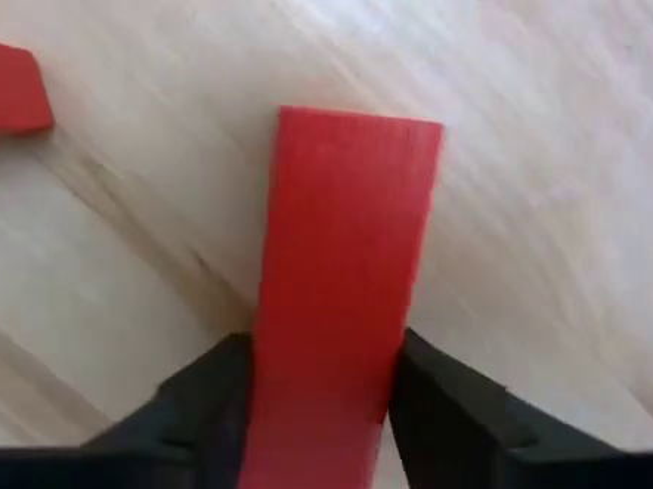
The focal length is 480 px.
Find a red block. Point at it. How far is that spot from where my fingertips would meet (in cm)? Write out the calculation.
Where the fingertips would meet: at (317, 348), depth ≈ 10.9 cm
Red block: at (355, 160), depth ≈ 7.8 cm
Ahead = object depth - fingertip depth = 7.8 - 10.9 = -3.1 cm
Right of the fingertips ≈ 0.3 cm
Down from the fingertips ≈ -3.6 cm
Distance = √(ahead² + right² + down²) = √((-3.1)² + 0.3² + (-3.6)²) = 4.8 cm
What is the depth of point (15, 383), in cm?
10.1
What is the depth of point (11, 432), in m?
0.106
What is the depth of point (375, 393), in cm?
9.1
